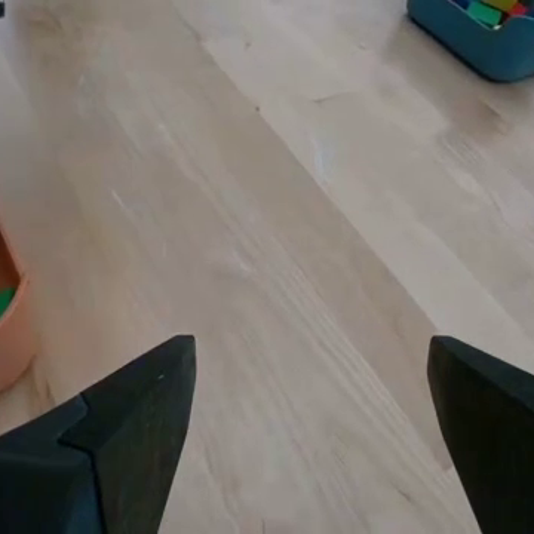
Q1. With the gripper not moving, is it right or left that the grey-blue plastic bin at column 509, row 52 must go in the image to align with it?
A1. left

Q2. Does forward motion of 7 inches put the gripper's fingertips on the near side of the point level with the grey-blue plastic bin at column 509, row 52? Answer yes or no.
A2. yes

